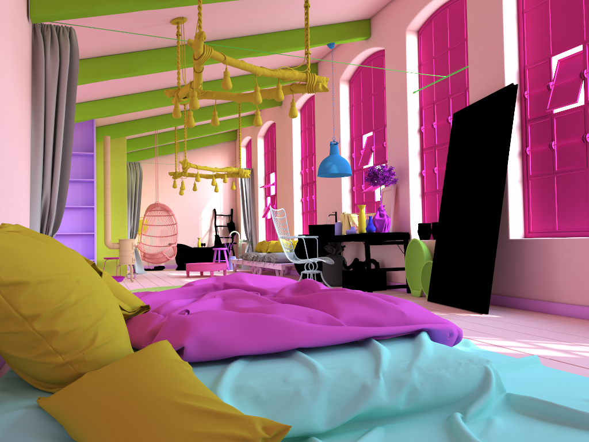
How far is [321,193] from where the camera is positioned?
9.62 m

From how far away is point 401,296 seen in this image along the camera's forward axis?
6.42 m

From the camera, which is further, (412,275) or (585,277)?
(412,275)

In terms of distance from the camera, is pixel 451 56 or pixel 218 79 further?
pixel 218 79

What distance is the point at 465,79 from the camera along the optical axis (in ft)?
20.2

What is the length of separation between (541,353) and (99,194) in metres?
9.90

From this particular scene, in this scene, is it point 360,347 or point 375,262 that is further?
point 375,262

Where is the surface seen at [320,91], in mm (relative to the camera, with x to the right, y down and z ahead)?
(273, -1416, 5328)

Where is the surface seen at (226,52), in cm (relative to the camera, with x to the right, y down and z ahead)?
(-94, -240, 701)

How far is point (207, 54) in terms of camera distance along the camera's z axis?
464 cm

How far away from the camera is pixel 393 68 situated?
7262 millimetres

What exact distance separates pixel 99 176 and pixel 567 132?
9.25 m

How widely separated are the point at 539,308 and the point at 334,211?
4.66 m

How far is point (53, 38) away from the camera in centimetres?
471

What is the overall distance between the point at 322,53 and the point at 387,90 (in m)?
2.27

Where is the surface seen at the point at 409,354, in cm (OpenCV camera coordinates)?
(50, 55, 220)

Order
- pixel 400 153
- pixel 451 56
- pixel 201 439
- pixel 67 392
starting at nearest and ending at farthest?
pixel 201 439, pixel 67 392, pixel 451 56, pixel 400 153

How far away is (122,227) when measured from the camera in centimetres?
1121

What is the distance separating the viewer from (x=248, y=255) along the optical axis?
37.9ft

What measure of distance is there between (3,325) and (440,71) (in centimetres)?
618

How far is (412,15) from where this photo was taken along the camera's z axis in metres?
6.81

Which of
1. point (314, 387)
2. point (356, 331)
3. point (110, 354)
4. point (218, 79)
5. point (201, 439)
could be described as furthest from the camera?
point (218, 79)

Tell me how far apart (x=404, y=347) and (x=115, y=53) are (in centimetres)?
568
